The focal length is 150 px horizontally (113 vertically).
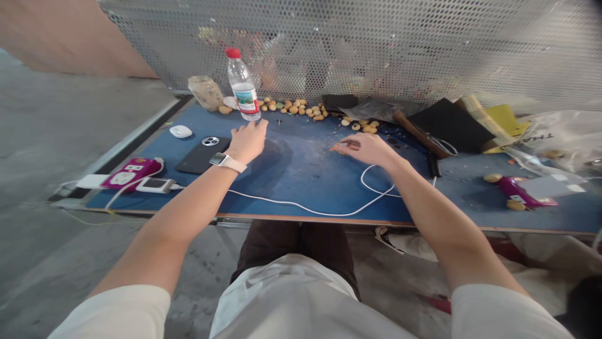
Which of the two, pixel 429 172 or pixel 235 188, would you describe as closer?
pixel 235 188

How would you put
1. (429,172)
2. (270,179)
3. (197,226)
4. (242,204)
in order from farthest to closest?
(429,172) > (270,179) > (242,204) > (197,226)

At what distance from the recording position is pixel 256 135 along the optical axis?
0.33 metres

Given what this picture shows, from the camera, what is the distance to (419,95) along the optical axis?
0.65 meters

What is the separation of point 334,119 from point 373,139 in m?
0.25

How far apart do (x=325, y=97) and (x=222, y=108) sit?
0.38 m

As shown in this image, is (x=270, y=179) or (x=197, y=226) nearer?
(x=197, y=226)

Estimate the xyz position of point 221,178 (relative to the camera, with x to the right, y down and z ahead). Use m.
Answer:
(-0.152, 0.018, 0.288)

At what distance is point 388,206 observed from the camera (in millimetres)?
331

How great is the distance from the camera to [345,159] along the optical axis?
415mm

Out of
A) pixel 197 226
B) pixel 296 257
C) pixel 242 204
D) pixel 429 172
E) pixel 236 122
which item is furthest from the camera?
pixel 236 122

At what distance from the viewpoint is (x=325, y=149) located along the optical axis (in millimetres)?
435

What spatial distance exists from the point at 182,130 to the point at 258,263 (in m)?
0.57

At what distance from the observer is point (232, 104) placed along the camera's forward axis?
520mm

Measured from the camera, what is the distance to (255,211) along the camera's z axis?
31.1cm

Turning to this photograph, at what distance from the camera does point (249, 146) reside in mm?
315

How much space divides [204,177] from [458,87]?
104.5 centimetres

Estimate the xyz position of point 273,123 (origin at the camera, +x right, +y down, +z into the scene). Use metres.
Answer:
(-0.083, -0.214, 0.495)

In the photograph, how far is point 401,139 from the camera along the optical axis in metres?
0.48

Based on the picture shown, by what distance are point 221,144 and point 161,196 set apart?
21.7 cm

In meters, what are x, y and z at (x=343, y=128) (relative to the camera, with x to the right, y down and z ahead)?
(0.157, -0.199, 0.508)

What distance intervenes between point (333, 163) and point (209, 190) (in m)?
0.31
